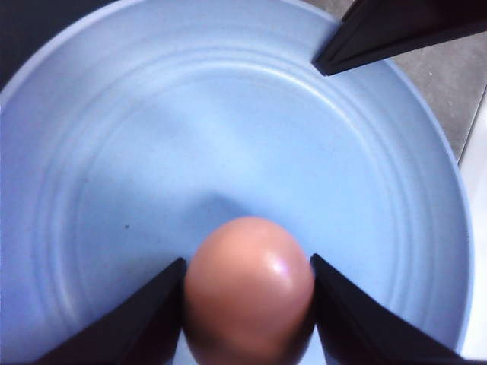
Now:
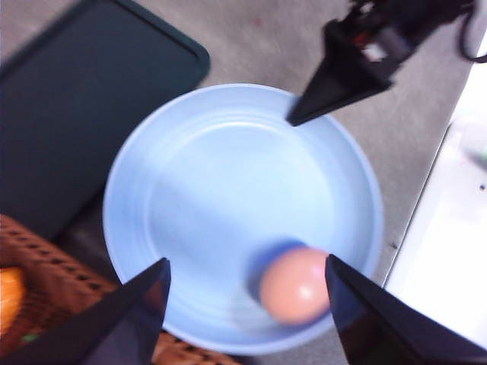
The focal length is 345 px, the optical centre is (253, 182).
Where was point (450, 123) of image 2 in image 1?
out of view
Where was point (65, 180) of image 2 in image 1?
out of view
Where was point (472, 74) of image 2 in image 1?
out of view
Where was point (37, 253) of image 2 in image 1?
out of view
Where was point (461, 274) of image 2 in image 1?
out of view
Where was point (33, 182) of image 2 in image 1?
out of view
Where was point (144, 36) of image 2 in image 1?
out of view
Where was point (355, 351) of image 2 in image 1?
on the gripper
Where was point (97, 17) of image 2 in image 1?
out of view
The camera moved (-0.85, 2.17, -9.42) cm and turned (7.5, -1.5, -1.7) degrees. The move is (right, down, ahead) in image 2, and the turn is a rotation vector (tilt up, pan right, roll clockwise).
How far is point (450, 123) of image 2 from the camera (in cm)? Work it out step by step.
In image 1: out of view, so can't triangulate
Estimated depth ≈ 41.0 cm
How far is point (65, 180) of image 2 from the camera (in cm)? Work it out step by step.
In image 1: out of view, so can't triangulate
Estimated depth ≈ 32.1 cm
